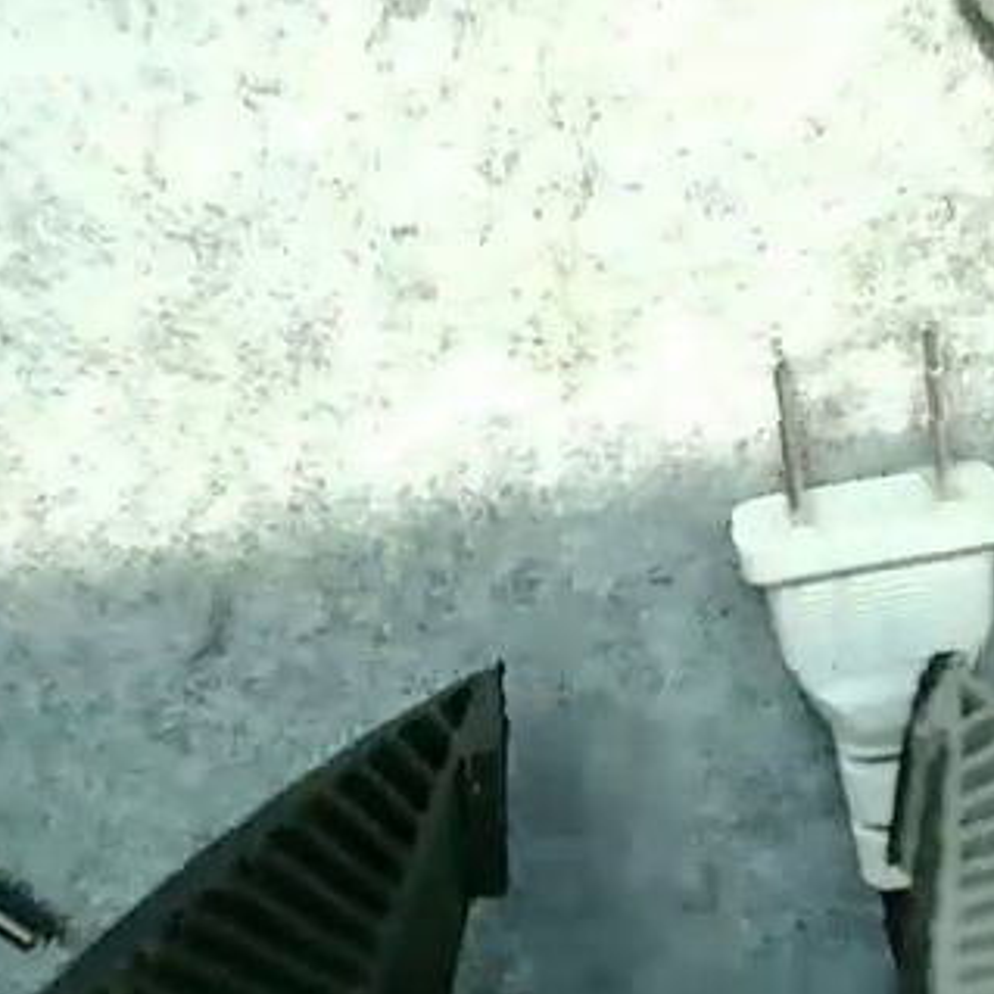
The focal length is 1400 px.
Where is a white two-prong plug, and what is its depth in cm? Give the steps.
Location: (877, 568)
Edges: (739, 563), (988, 633)
Apparent size = √((988 - 739)² + (633 - 563)²) = 259 px
True size ≈ 2.2 cm
Depth = focal length · true size / apparent size = 1400 · 2.2 / 259 = 11.9 cm
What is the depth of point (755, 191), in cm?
11.8
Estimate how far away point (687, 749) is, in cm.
12.9
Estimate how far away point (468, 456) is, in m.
0.125
